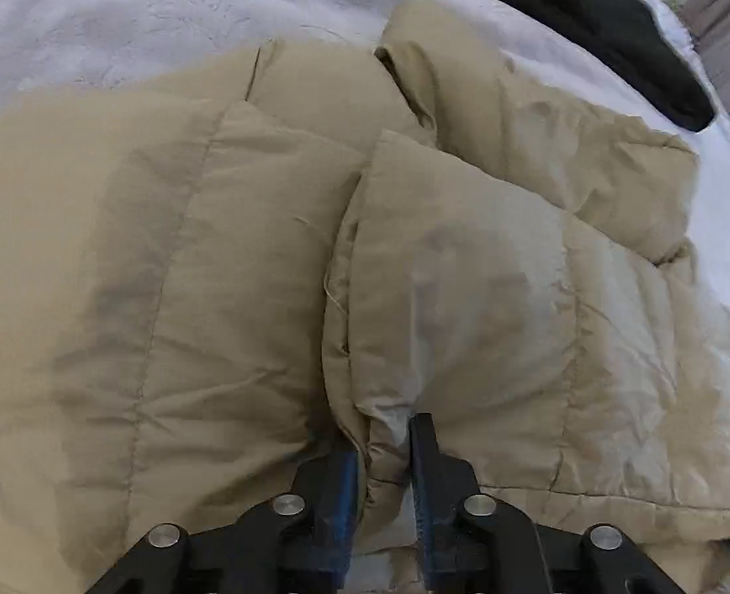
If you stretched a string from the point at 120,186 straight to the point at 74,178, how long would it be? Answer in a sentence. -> My estimate is 1.7 centimetres.
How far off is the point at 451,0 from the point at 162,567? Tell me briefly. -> Best guess: 37.8 centimetres.
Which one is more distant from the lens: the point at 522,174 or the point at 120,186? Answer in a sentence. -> It would be the point at 522,174.
